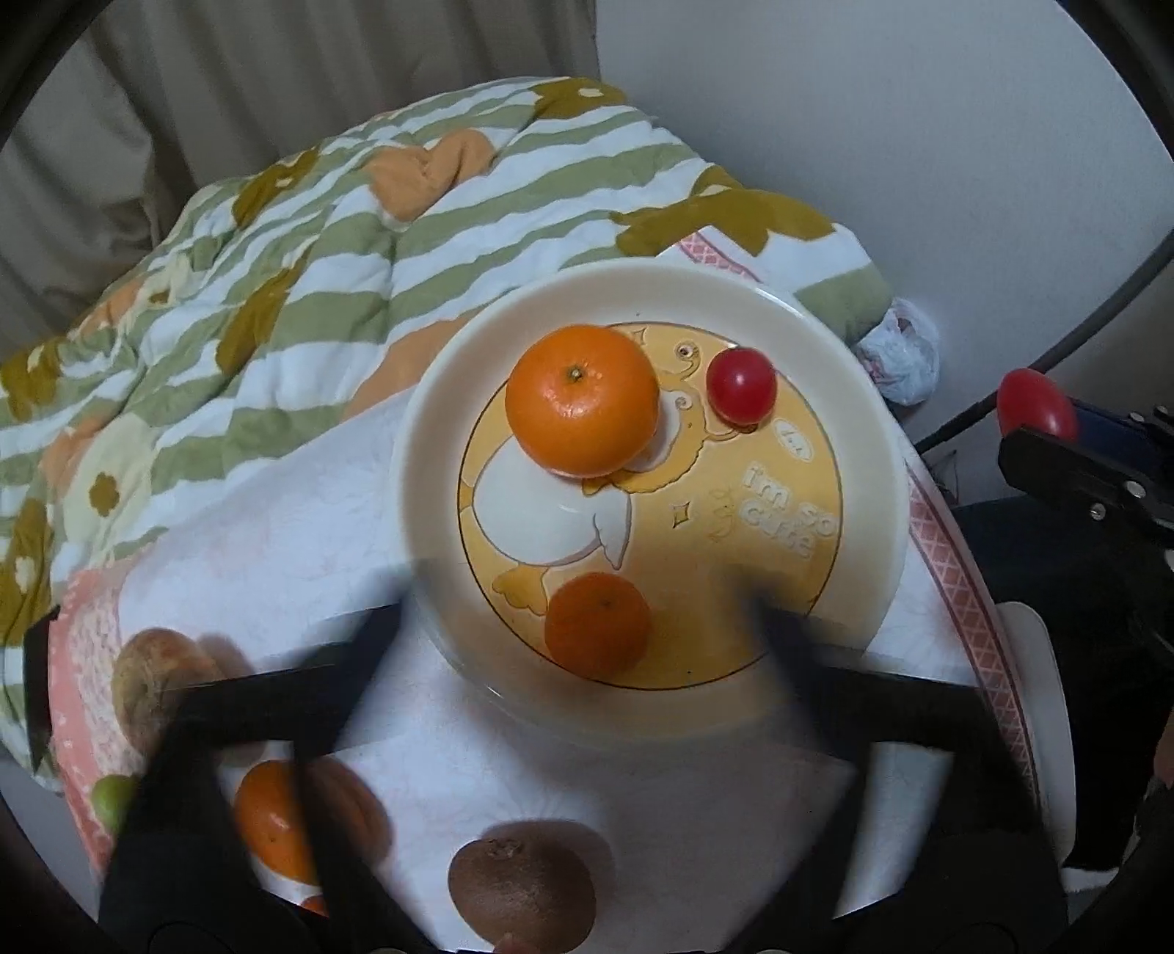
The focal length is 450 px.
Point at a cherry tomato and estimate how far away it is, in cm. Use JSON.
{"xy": [742, 382], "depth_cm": 17.4}
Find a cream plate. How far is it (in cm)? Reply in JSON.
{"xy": [866, 412], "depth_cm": 16.5}
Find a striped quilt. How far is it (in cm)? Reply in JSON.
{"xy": [367, 221], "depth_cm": 50.8}
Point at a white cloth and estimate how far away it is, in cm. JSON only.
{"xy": [279, 529], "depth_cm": 18.7}
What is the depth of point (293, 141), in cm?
78.6
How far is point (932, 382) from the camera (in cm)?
51.8
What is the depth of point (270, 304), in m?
0.472
